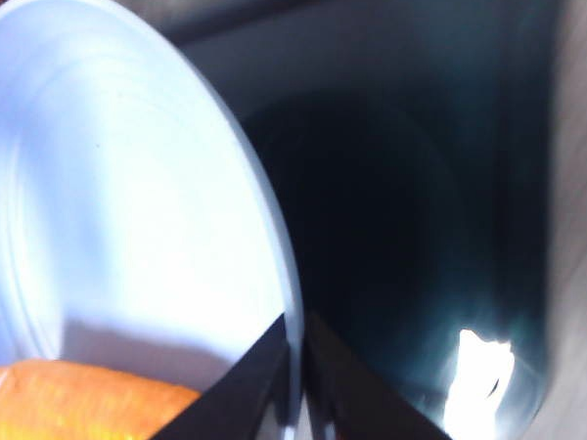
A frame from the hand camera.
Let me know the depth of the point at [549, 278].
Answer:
around 12.9 cm
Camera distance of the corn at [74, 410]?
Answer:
around 14.8 cm
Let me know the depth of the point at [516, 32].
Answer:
around 12.8 cm
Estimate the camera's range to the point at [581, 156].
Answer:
around 12.3 cm
